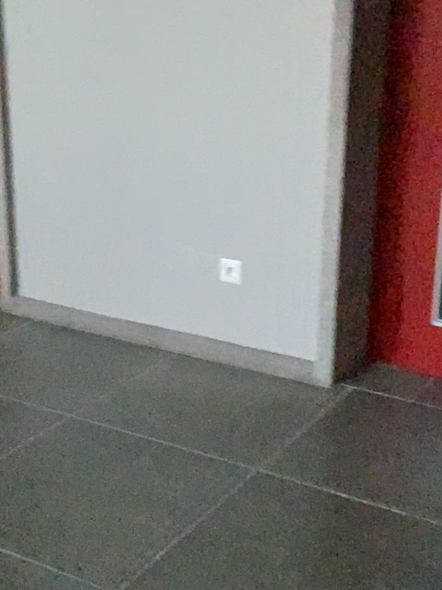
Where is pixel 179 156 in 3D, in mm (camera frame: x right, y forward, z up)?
(-148, 3562, 484)

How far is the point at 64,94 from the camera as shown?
3.74 meters

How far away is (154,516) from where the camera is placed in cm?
265

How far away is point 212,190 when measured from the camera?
3535 mm

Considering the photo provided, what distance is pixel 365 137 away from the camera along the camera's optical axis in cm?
343

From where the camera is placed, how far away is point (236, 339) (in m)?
3.65

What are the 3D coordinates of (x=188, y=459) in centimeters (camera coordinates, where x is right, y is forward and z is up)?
(-9, 295, -48)

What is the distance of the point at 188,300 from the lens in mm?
3711

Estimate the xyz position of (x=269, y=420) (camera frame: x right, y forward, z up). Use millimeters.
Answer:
(154, 3212, -396)

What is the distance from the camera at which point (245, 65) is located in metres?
3.34

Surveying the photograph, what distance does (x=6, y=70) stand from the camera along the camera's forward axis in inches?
151

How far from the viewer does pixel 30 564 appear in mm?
2432
